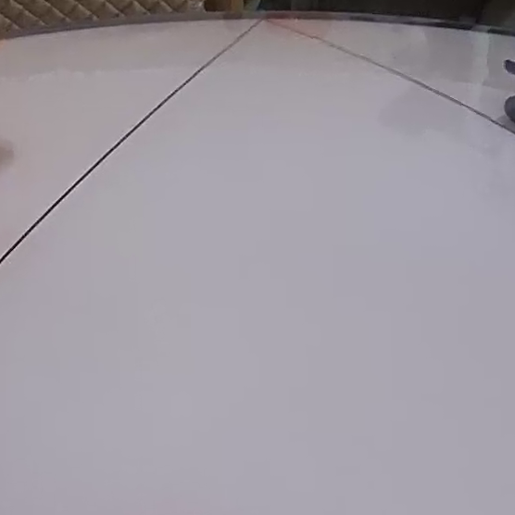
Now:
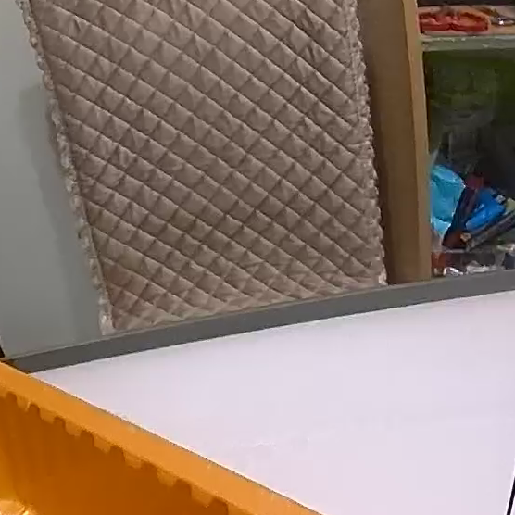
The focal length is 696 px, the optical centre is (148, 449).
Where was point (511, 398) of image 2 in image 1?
[194, 62]
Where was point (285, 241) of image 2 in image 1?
hidden
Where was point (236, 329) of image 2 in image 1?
[5, 38]
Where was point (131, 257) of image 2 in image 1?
out of view
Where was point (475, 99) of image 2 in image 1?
out of view
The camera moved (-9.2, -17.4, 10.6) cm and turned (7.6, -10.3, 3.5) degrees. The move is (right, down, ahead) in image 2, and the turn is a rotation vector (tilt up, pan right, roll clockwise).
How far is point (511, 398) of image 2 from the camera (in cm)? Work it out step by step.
Same point in image 1: (194, 62)
Lens distortion: too large to triangulate
Estimated depth ≈ 31.3 cm
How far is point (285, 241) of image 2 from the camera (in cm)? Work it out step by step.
Same point in image 1: hidden, so can't triangulate
Estimated depth ≈ 95.0 cm
